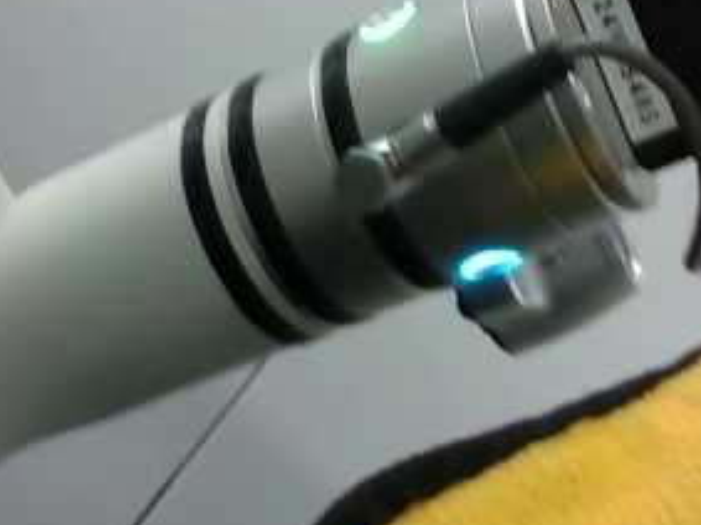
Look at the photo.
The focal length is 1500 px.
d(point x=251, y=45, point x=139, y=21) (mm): 46
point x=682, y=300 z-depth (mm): 669
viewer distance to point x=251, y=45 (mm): 614
